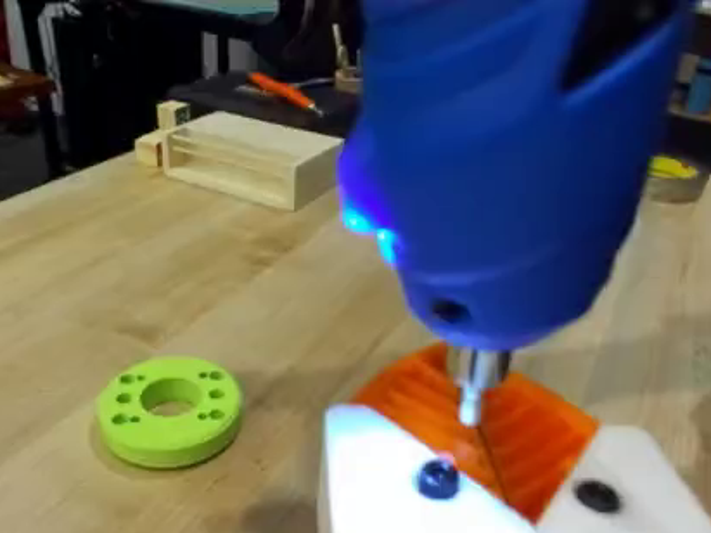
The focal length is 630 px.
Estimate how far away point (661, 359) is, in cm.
48.3
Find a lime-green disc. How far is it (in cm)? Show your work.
Position in the image: (165, 442)
Edges: (97, 412), (239, 412)
Span in the image = 239 − 97 = 142 px
Actual span ≈ 8.5 cm
Distance = focal length × actual span / span in the image = 630 × 8.5 / 142 = 37.7 cm
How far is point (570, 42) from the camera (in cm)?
9.3
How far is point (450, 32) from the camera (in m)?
0.097
